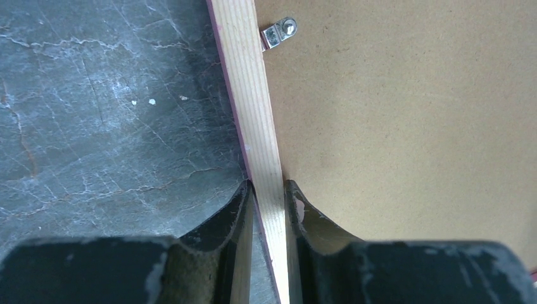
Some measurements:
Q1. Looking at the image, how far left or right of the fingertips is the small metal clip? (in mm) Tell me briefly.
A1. It's 6 mm right.

